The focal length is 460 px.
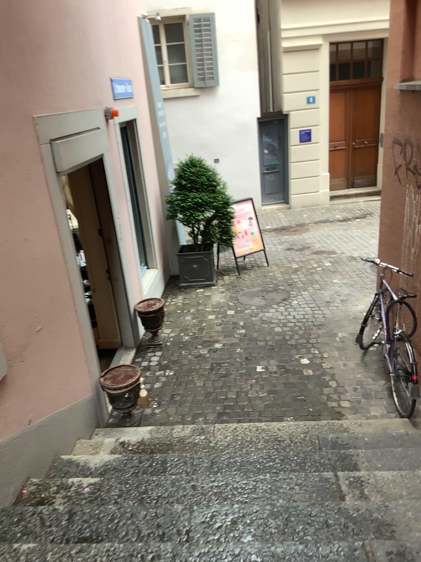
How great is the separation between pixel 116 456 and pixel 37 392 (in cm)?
66

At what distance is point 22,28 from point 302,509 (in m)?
3.18

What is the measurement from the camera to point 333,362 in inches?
185

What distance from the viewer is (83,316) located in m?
3.70

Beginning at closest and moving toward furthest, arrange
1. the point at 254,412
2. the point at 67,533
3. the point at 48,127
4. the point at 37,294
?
1. the point at 67,533
2. the point at 37,294
3. the point at 48,127
4. the point at 254,412

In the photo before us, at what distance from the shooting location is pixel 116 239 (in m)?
4.84

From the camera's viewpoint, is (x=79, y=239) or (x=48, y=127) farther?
(x=79, y=239)

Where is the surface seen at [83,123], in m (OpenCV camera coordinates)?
(-1.04, -1.25, 3.84)

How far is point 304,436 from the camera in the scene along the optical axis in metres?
3.28

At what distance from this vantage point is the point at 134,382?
4.09m

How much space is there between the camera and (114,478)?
2637 mm

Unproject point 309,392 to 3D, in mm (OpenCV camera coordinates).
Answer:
(893, 1057, 4164)

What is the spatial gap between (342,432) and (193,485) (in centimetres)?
135

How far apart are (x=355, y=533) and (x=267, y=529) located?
359 mm

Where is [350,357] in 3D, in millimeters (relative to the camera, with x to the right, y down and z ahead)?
(1446, 849, 4758)

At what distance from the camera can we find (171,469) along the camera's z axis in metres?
2.72

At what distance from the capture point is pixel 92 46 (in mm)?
4352

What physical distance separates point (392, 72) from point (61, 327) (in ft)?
12.0

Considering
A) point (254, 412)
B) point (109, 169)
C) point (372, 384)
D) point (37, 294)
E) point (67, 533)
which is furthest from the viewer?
point (109, 169)

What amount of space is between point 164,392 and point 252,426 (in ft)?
3.74

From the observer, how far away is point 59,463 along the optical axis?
300 cm

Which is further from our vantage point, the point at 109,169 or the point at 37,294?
the point at 109,169

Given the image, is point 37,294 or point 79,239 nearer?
point 37,294
